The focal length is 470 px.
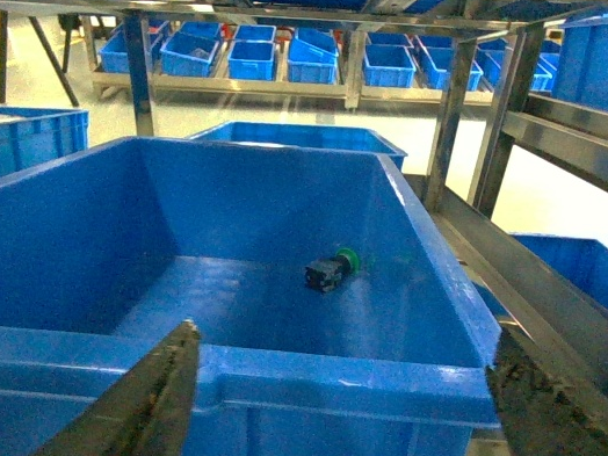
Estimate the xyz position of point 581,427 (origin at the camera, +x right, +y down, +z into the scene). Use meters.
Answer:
(0.043, 0.031, 0.072)

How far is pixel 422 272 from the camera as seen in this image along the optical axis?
0.956ft

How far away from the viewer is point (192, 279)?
0.604m

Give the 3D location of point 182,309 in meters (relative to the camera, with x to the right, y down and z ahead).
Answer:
(-0.141, 0.095, 0.538)

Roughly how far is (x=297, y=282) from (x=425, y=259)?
0.336 m

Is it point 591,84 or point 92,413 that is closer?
point 92,413

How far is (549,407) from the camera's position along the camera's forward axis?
7.8 cm

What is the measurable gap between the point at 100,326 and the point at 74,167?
0.170m

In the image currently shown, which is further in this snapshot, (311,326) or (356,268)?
(356,268)

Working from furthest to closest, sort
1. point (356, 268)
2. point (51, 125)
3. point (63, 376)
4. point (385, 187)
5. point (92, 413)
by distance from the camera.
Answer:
point (51, 125), point (356, 268), point (385, 187), point (63, 376), point (92, 413)

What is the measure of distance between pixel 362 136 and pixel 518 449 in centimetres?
98.4

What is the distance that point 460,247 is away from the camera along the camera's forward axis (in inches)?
34.11

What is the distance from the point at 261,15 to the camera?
0.781 meters

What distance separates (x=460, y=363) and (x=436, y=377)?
4.1 cm

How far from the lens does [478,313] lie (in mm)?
218

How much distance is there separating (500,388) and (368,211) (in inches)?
21.26

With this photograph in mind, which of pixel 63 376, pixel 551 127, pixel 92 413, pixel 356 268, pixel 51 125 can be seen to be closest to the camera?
pixel 92 413

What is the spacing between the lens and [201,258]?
26.05 inches

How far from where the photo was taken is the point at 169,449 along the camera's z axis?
0.066 m

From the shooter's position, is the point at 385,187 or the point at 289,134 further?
the point at 289,134

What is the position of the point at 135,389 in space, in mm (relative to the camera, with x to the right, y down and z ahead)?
(-28, 27, 77)

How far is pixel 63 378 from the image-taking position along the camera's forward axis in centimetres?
16.3

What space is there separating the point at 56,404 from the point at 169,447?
0.483 ft
